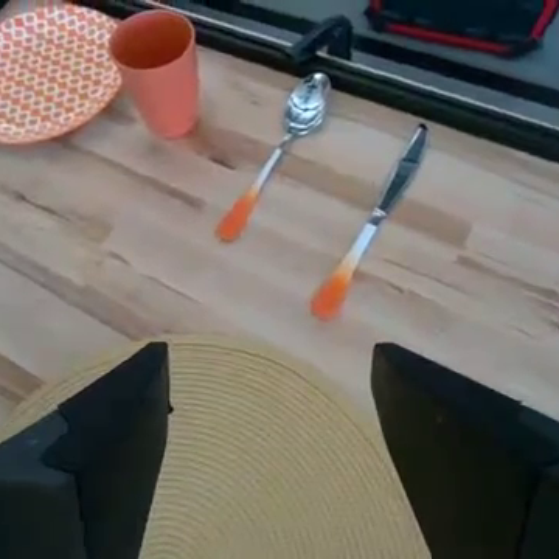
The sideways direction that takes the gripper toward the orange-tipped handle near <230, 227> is left.
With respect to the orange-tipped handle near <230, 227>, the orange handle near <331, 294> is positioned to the right in the frame.
